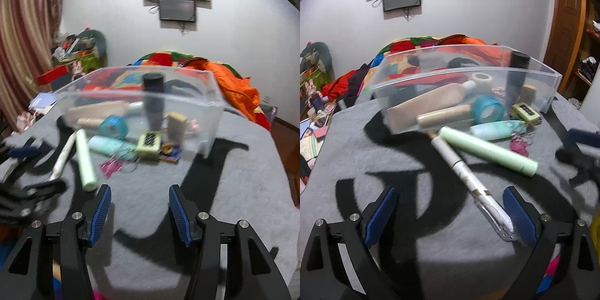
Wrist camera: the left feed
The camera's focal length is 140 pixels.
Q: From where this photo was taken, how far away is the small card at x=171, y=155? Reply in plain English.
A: From where the picture was taken, the small card at x=171, y=155 is about 17.4 centimetres away.
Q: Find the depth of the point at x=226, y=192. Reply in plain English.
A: The point at x=226, y=192 is at a depth of 14.2 centimetres.
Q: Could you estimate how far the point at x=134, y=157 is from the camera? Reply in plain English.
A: Looking through the camera, the point at x=134, y=157 is about 17.0 centimetres away.
